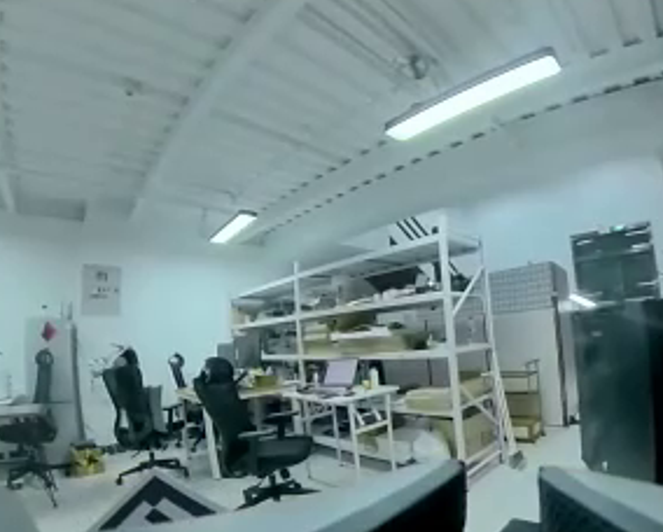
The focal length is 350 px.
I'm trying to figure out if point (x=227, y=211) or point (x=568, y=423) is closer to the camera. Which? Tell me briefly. Point (x=568, y=423).
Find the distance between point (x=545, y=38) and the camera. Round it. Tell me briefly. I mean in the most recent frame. Approximately 1.7 metres.
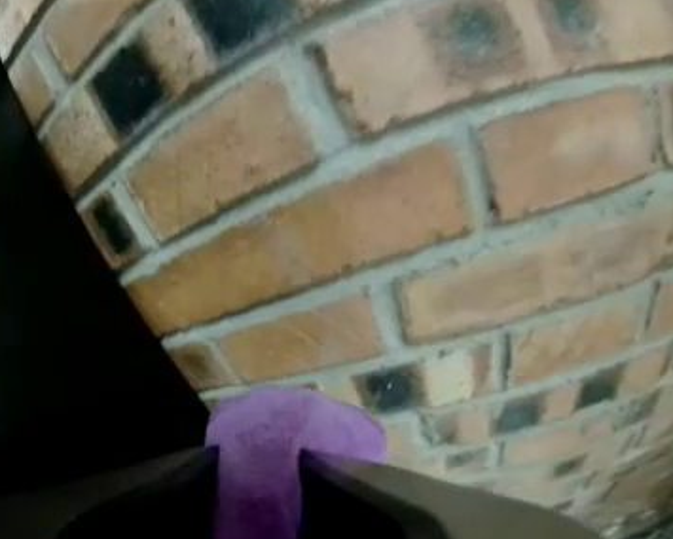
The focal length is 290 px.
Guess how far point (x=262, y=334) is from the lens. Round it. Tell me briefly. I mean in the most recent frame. 0.2 metres, roughly.
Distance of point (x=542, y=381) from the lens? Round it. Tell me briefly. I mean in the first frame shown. Close to 3.0 metres.
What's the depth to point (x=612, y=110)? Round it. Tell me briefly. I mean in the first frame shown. Depth: 2.0 metres.
